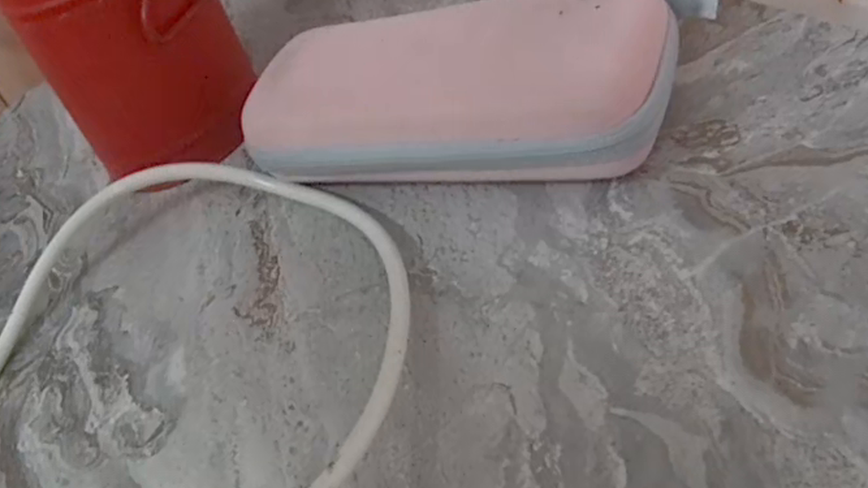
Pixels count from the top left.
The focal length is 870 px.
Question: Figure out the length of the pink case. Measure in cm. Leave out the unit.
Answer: 17.2

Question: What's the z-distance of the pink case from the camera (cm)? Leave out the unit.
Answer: 31.5

